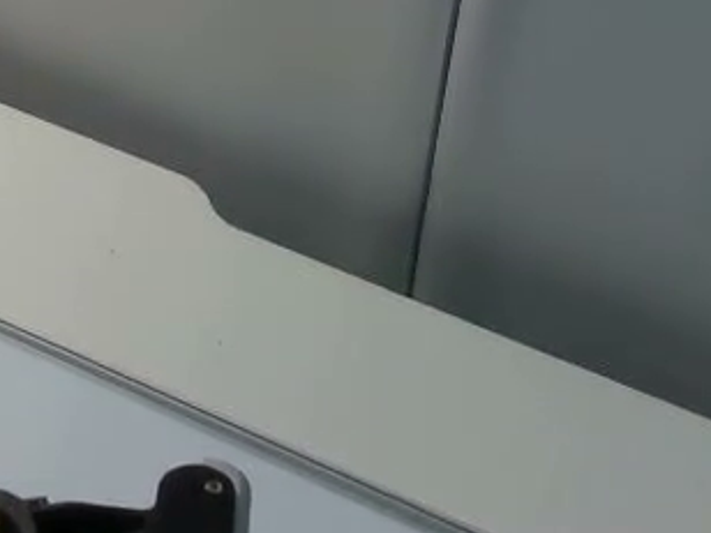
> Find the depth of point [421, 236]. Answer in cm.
Looks like 91.8 cm.
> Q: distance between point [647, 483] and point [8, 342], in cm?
Just about 35.5 cm.
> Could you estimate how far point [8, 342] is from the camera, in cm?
Depth: 77.7 cm.
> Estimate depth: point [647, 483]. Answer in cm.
Estimated at 75.7 cm.
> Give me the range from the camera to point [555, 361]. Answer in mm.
The depth is 827 mm.
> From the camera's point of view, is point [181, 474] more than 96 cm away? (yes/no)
No
